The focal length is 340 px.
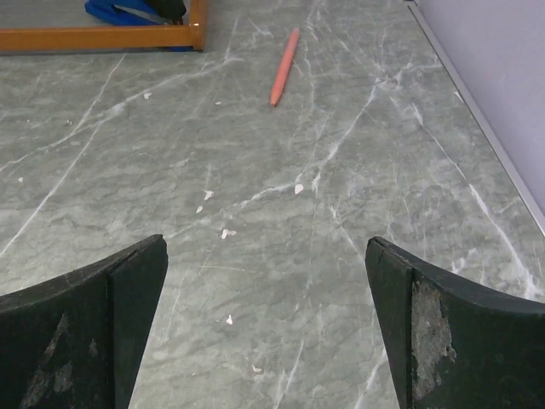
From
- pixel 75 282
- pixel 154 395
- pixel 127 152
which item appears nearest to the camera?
pixel 75 282

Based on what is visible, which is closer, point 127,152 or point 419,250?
point 419,250

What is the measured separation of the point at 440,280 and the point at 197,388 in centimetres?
17.8

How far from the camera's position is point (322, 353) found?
0.221m

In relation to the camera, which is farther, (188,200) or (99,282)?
(188,200)

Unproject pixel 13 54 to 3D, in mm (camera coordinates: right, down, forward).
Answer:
(-307, -171, 383)

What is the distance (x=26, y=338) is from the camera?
0.208 feet

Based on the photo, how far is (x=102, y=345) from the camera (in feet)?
0.301

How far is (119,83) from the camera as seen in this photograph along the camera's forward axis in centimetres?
36.2

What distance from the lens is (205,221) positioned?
0.895 ft

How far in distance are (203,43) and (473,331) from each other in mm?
400

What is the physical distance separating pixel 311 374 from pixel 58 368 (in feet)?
0.570

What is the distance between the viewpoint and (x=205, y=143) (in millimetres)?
318

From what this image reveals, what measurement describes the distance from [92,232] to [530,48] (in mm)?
443

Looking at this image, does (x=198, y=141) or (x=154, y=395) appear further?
(x=198, y=141)

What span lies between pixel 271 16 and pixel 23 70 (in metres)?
0.302

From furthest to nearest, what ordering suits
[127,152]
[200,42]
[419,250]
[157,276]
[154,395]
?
[200,42] → [127,152] → [419,250] → [154,395] → [157,276]

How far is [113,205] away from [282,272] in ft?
0.495

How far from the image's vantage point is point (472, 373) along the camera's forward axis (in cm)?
7.1

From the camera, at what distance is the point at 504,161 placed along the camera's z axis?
321mm

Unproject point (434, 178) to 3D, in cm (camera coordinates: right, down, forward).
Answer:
(14.2, -2.2, 30.5)

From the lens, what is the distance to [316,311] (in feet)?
0.775

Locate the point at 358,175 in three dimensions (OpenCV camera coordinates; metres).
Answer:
(0.072, -0.024, 0.303)
